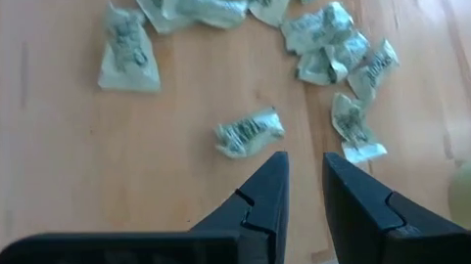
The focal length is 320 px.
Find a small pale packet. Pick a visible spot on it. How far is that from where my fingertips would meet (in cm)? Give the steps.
Where the fingertips would meet: at (312, 169), depth ≈ 10.9 cm
Small pale packet: at (128, 73), depth ≈ 18.3 cm
Forward = object depth − fingertip depth = 18.3 − 10.9 = 7.4 cm
Right of the fingertips ≈ -9.9 cm
Down from the fingertips ≈ -4.2 cm
Distance = √(forward² + right² + down²) = √(7.4² + (-9.9)² + (-4.2)²) = 13.1 cm
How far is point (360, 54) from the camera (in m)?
0.23
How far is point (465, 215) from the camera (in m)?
0.24
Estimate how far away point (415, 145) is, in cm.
25.6
